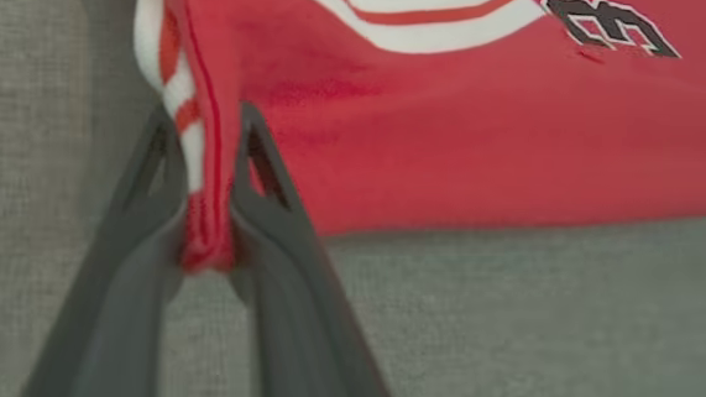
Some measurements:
point (445, 85) vs point (548, 17), which is further away
Tell me briefly. I think point (548, 17).
Depth reading at point (540, 34)? Tell me briefly. I'd estimate 9.5 inches.
What distance separates point (482, 265) from the camera? Tell me briefly. The camera is 9.1 inches from point (482, 265).
camera distance: point (649, 9) less than point (31, 192)? Write 1 for yes and 0 for no. 0
Camera-to-point (581, 196) range? Tell me briefly. 9.9 inches or so.
